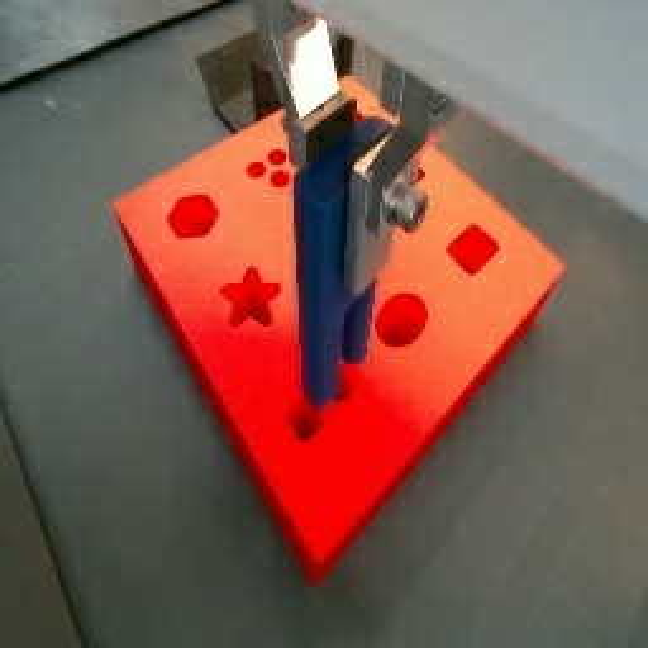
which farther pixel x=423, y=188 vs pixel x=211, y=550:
Pixel x=423, y=188.
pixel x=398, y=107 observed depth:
0.11m.
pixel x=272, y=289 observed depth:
0.25m.
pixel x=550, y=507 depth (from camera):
0.25m.
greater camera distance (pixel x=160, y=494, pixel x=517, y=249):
Pixel x=517, y=249.
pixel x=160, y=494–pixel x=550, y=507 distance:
0.24m.
